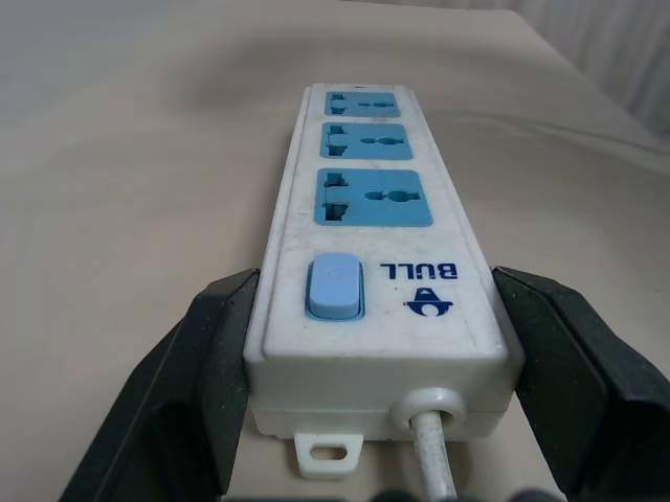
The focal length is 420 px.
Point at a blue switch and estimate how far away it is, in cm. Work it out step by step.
Position in the image: (336, 287)
Opposite edges: (308, 286), (361, 286)
Apparent span = 361 - 308 = 53 px
Actual span: about 1.1 cm
Depth = focal length * actual span / apparent span = 420 * 1.1 / 53 = 8.7 cm
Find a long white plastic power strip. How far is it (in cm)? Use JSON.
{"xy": [380, 326], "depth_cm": 8.5}
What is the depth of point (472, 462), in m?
0.097
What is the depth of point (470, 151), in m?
0.219
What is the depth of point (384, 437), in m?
0.097
